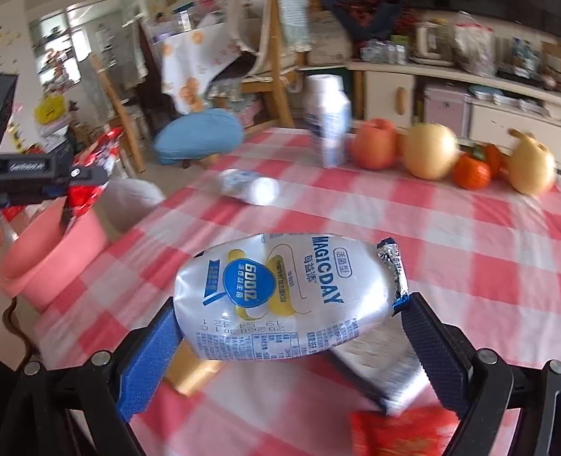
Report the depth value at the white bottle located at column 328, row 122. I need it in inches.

14.2 inches.

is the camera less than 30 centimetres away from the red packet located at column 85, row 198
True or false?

True.

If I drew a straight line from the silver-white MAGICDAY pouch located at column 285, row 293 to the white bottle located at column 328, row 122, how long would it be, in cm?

31.2 centimetres.

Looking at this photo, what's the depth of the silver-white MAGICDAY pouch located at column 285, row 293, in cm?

10.6 centimetres.

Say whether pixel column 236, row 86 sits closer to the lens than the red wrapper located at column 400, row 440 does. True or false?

False.

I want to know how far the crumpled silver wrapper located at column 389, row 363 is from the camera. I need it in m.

0.149 metres.

